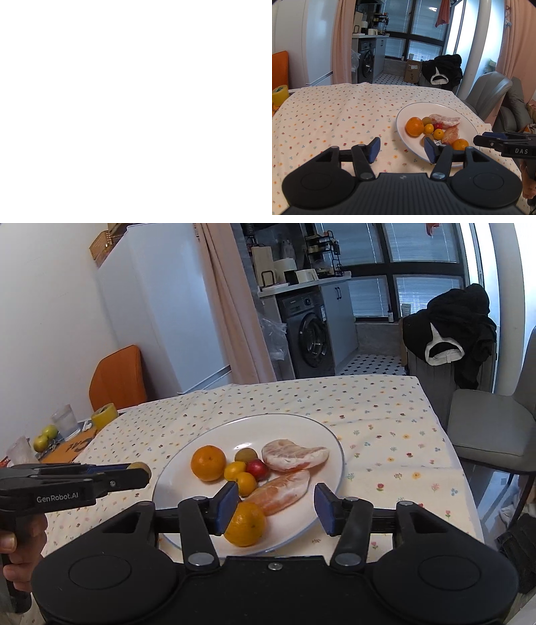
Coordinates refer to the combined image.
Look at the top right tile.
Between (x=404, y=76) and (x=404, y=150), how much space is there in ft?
8.465

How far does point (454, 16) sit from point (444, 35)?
0.548 metres

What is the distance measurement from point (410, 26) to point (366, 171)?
2.832 m

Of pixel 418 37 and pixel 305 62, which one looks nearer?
pixel 305 62

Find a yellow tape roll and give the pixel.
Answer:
(279,97)

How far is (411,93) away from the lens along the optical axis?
47.1 centimetres

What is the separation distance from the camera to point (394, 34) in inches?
92.61

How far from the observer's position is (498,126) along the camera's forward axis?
103.6 centimetres

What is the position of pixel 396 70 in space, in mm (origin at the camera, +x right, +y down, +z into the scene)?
(-157, -913, 2694)

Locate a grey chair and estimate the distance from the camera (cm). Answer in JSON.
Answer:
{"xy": [489, 94], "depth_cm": 89.6}

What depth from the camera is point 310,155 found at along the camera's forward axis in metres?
0.182

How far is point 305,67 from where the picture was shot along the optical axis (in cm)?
63.6

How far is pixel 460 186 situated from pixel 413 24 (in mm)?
2850

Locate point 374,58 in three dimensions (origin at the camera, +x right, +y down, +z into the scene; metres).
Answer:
(-0.500, -0.911, 1.963)

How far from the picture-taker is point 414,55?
2581 millimetres

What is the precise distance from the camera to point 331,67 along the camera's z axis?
96.4 centimetres

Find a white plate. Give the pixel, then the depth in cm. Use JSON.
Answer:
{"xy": [466, 120], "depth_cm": 30.7}

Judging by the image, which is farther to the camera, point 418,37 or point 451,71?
point 418,37

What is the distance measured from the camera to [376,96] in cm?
39.9

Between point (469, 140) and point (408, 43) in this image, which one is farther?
point (408, 43)
